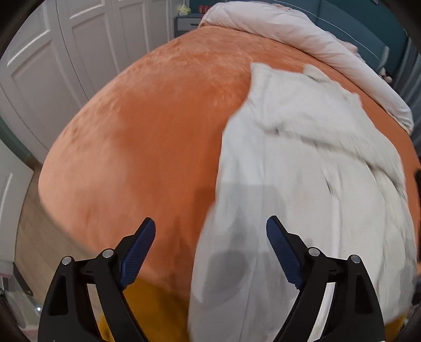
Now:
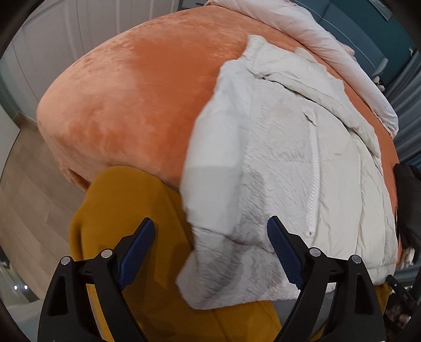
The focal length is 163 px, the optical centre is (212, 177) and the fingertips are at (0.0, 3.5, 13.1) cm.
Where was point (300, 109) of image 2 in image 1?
[321, 173]
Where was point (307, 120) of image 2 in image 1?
[330, 194]
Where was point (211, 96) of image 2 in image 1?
[216, 184]
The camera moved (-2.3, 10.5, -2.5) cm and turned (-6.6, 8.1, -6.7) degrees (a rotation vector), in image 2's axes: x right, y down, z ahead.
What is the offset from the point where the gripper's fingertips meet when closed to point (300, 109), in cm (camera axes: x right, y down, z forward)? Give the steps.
Same point in image 1: (321, 173)
Lens distortion: too large to triangulate
Depth ≈ 21.7 cm
Right of the camera ≈ 14.2 cm
Down from the camera ≈ -11.0 cm
Offset = (right, down, depth) - fingertips = (14.2, -11.0, 21.7) - (0.0, 3.5, 13.1) = (14.2, -14.5, 8.6) cm
Between the fingers? no
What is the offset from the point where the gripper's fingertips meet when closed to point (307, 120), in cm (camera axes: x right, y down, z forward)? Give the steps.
Same point in image 1: (330, 194)
Lens distortion: too large to triangulate
Depth ≈ 20.7 cm
Right of the camera ≈ 14.5 cm
Down from the camera ≈ -8.6 cm
Offset = (right, down, depth) - fingertips = (14.5, -8.6, 20.7) - (0.0, 3.5, 13.1) = (14.5, -12.1, 7.6) cm
Between the fingers? no
